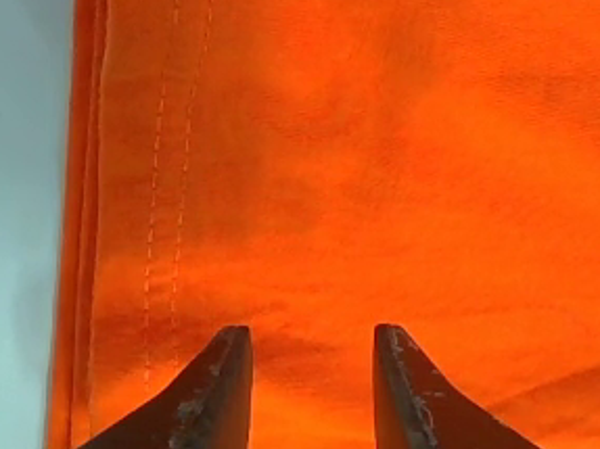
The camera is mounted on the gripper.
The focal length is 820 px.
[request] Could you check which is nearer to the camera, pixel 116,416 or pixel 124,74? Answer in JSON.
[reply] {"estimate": "pixel 124,74"}
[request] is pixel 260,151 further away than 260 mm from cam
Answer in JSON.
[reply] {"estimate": false}
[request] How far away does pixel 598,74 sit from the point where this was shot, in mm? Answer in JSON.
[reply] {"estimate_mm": 161}
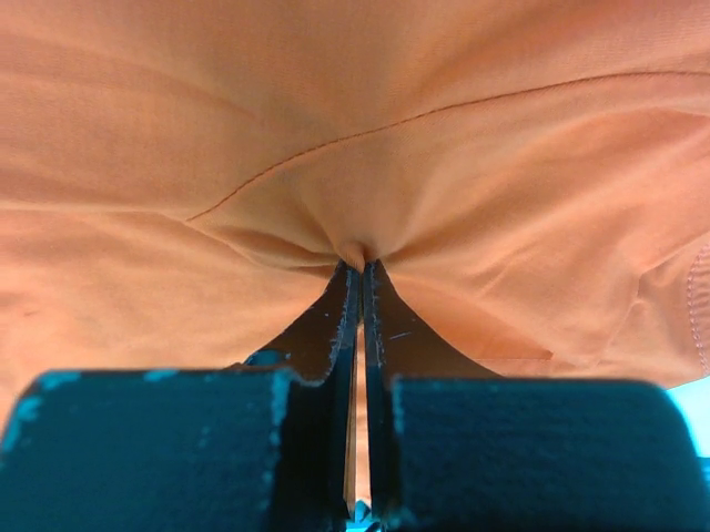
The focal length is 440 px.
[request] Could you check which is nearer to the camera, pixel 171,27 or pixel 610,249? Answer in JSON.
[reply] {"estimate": "pixel 171,27"}
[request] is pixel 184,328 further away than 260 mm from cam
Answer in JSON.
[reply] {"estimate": false}
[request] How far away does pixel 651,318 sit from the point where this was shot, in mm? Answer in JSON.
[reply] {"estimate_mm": 178}
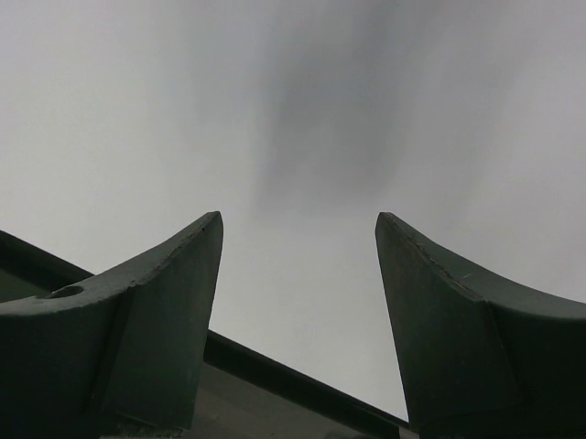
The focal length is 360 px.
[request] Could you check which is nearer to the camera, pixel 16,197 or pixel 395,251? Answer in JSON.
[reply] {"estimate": "pixel 395,251"}
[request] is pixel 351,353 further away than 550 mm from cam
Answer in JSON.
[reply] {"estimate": false}
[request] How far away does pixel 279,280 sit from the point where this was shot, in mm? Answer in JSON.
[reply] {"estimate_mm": 244}
